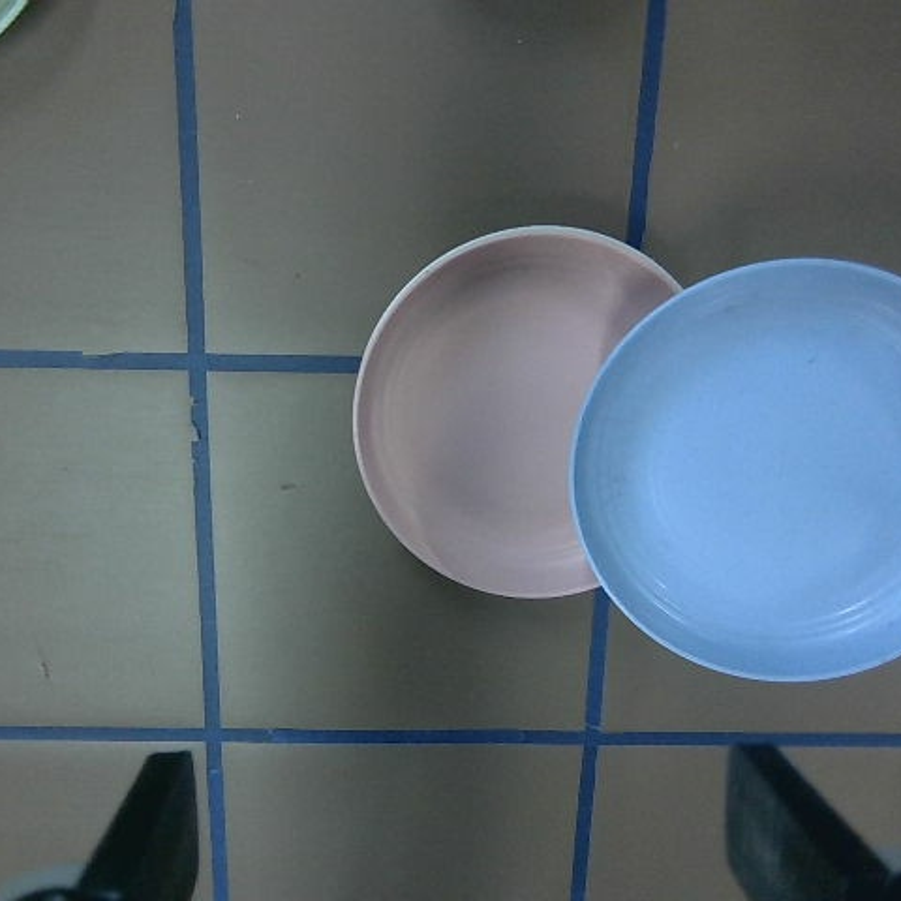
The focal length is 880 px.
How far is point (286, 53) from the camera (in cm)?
46.1
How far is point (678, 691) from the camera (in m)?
0.577
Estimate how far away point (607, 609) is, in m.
0.559
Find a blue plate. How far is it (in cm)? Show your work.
Position in the image: (778, 468)
Edge pixels: (777, 261), (777, 680)
Apparent span = 680 - 261 = 419 px
Real span ≈ 20.8 cm
Depth = focal length × real span / apparent span = 880 × 20.8 / 419 = 43.7 cm
